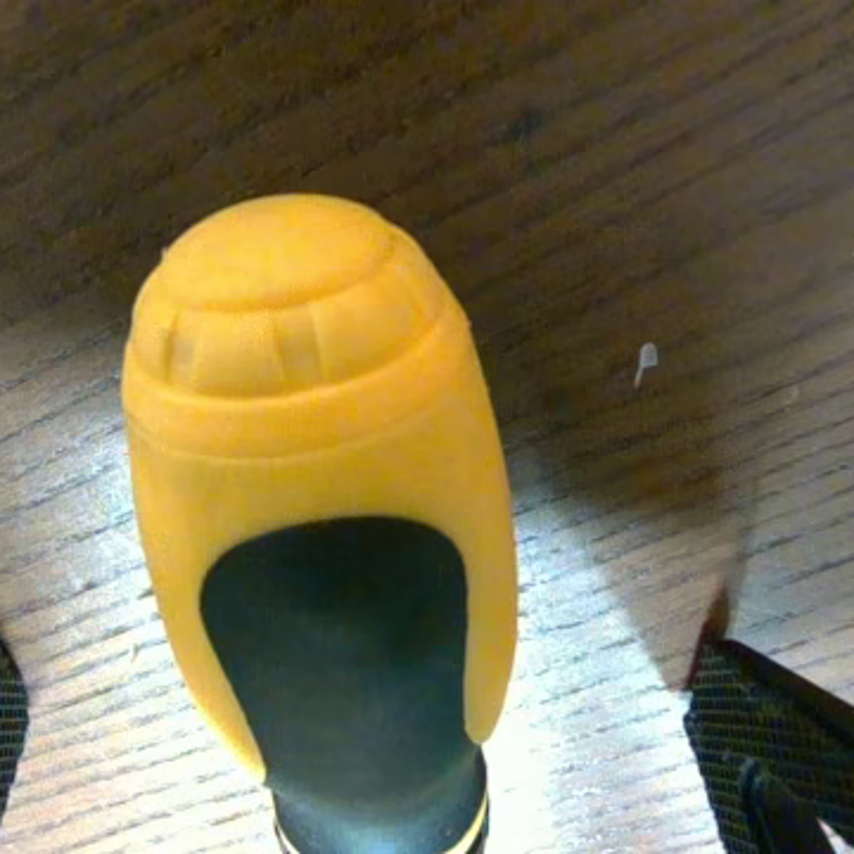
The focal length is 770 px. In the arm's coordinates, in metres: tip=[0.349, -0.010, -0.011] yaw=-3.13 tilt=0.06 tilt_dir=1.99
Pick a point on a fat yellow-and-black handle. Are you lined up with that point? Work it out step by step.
Fat yellow-and-black handle: pixel (319, 466)
Where the gripper would land: (349, 684)
Gap right in the picture ≈ -0.002 m
Gap up in the picture ≈ 0.048 m
Picture right, in the arm's axes = (cos(yaw), sin(yaw)) = (cos(-3.13), sin(-3.13)) = (-1.000, -0.012)
Picture up, in the arm's axes = (-sin(yaw), cos(yaw)) = (0.012, -1.000)
Move = gap right · picture right + gap up · picture up = -0.002 · (-1.000, -0.012) + 0.048 · (0.012, -1.000) = (0.003, -0.048) m
Target = tip + move = (0.349, -0.010) + (0.003, -0.048) = (0.352, -0.058) m
Length of the move = √(0.003² + (-0.048)²) = 0.048 m
Lined up (within 0.02 m)? 0.048 ≥ 0.02, so no
